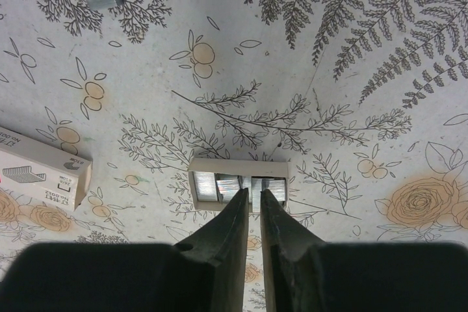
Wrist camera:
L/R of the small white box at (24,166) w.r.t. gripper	left
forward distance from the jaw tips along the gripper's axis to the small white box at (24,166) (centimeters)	1.3
